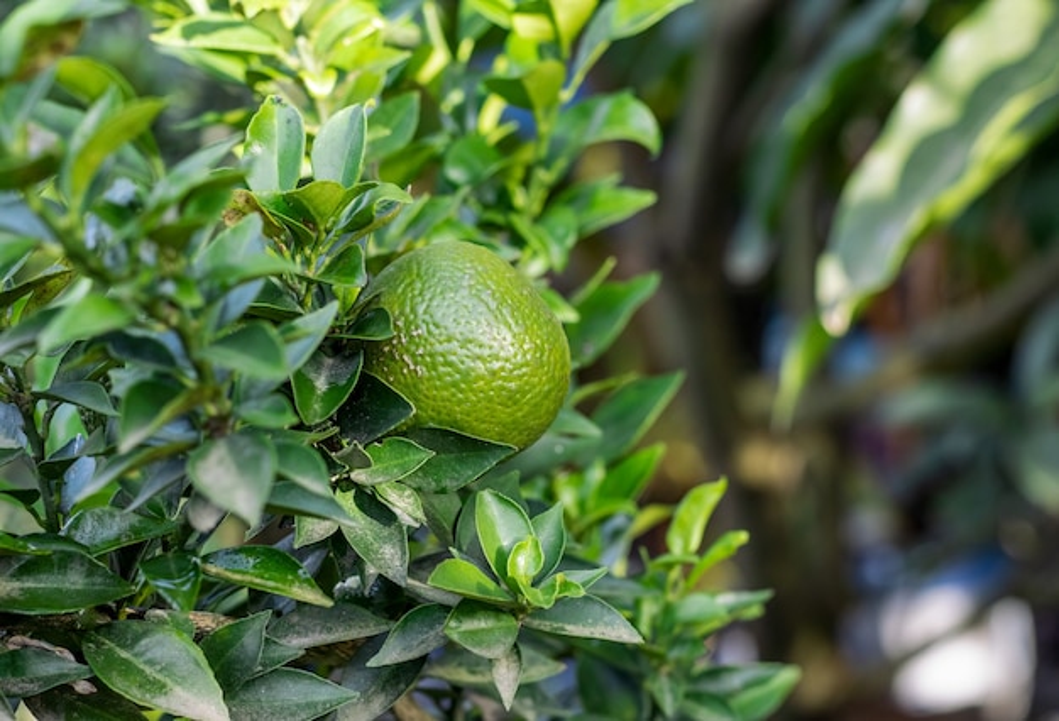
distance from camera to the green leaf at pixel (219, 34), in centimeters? 53.7 centimeters.
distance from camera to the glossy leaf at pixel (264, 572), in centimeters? 47.4 centimeters.
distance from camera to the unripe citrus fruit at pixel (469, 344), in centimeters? 49.3 centimeters.
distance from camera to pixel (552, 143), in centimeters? 62.5 centimeters.
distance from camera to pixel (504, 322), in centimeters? 49.5 centimeters.
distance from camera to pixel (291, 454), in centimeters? 43.2 centimeters.
